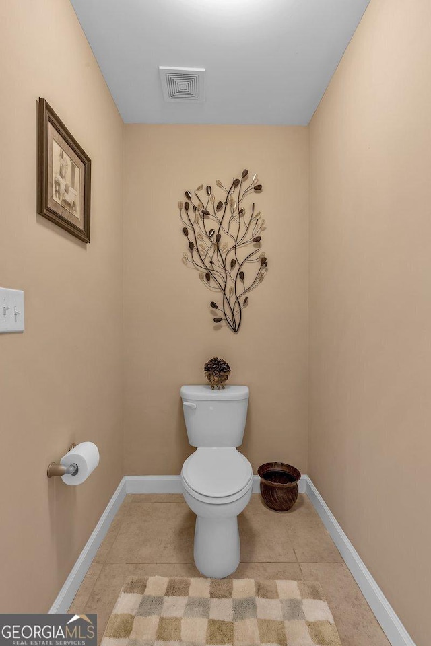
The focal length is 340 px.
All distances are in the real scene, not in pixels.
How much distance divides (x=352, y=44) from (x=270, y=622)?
95.5 inches

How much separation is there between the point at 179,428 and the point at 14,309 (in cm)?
148

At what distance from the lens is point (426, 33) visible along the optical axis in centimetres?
103

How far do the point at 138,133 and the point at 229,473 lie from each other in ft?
6.80

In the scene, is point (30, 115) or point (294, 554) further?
point (294, 554)

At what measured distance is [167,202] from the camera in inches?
85.7

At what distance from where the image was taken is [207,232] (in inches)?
85.8

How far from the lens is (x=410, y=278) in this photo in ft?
3.66

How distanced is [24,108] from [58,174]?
0.25 metres

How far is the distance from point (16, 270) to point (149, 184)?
139 cm

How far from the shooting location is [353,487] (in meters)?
1.54

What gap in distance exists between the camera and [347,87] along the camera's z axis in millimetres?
1608

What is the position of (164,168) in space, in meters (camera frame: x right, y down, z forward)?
(-0.32, -0.99, 2.17)

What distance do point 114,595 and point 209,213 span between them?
6.59 ft

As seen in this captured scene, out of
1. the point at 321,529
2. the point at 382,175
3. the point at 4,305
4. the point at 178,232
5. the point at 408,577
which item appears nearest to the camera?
the point at 4,305

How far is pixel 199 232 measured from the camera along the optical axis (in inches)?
85.8

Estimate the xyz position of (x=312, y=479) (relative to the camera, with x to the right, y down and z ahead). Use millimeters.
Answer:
(611, 983, 2137)

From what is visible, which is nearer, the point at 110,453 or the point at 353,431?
the point at 353,431

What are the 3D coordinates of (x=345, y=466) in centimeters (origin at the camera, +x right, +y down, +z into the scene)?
(62, 69, 163)

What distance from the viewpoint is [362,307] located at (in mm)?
1455

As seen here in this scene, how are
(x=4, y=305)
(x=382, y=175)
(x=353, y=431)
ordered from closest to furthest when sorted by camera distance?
(x=4, y=305) < (x=382, y=175) < (x=353, y=431)

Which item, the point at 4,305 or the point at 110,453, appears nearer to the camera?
the point at 4,305

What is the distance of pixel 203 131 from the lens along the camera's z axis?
2170 millimetres
